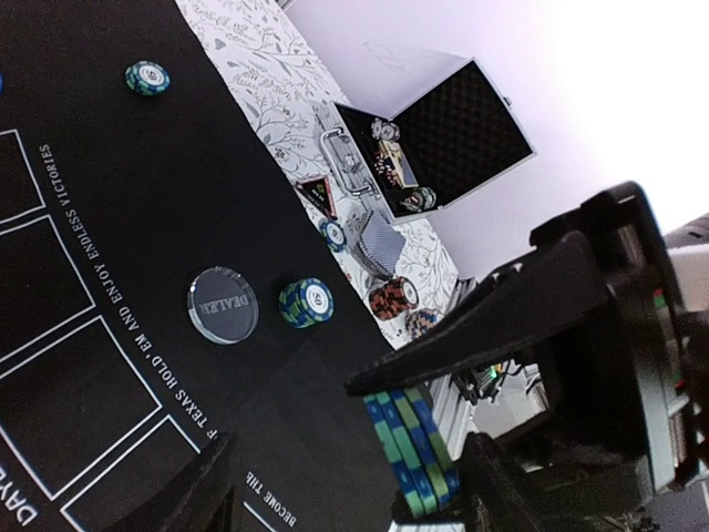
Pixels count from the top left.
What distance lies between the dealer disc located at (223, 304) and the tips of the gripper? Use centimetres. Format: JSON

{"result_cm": 20.7}

